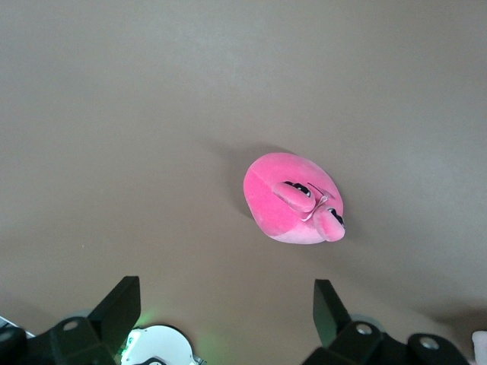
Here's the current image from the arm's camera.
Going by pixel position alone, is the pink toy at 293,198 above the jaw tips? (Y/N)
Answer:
Y.
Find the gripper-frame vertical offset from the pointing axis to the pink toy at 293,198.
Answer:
2.4 centimetres up.
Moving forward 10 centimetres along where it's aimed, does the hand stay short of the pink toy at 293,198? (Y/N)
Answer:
Y.
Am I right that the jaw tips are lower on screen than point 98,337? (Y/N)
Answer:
N.
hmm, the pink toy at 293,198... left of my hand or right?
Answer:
Right.
